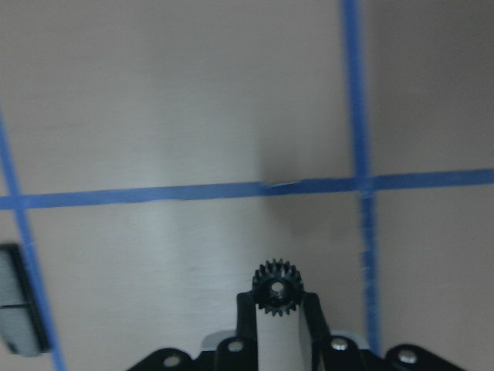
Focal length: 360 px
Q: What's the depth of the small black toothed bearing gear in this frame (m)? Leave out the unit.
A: 0.155
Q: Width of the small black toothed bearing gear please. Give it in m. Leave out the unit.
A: 0.022
